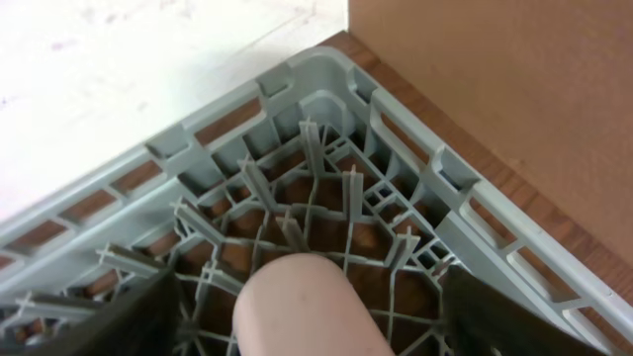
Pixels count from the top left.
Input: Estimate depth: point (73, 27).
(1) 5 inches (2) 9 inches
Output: (2)
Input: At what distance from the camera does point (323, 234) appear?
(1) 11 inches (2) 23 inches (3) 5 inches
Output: (1)
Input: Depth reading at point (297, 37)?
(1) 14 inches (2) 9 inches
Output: (1)
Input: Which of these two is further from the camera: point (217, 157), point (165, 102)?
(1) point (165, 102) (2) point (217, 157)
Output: (1)
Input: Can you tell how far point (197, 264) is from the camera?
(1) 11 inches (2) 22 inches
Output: (1)
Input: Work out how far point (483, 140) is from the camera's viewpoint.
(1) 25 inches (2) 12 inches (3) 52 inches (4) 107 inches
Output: (2)
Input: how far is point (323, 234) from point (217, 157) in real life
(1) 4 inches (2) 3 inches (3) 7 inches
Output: (1)
